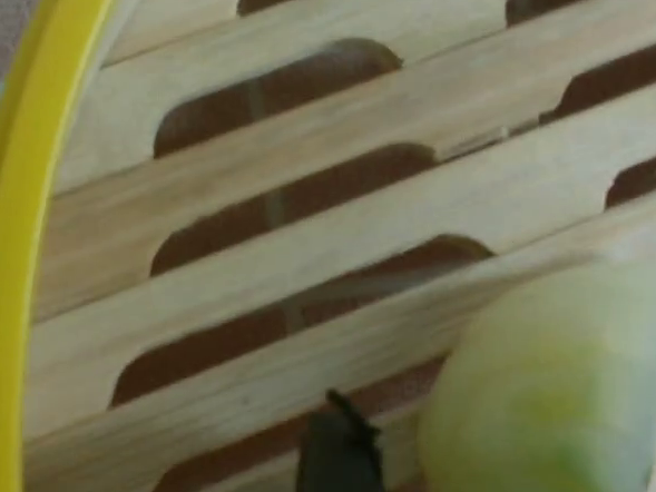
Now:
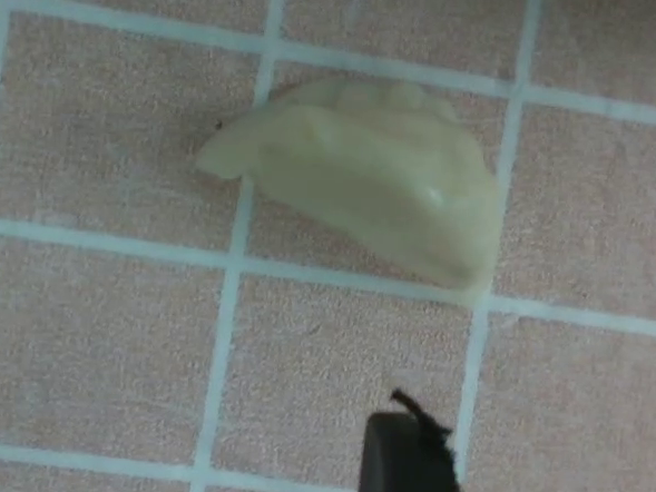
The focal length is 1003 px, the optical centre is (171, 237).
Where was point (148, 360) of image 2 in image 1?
out of view
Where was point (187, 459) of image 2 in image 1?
out of view
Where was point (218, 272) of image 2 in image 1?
out of view
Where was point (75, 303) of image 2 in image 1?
out of view
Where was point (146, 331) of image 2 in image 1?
out of view
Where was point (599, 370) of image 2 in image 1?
out of view
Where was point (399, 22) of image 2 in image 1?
out of view
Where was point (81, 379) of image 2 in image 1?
out of view
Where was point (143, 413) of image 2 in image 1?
out of view
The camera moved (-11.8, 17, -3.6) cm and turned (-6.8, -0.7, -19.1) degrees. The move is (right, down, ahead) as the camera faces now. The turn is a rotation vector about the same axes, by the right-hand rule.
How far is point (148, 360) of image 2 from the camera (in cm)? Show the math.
Same point in image 1: out of view, so can't triangulate
Estimated depth ≈ 18.2 cm
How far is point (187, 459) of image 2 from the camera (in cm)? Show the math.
Same point in image 1: out of view, so can't triangulate
Estimated depth ≈ 18.3 cm
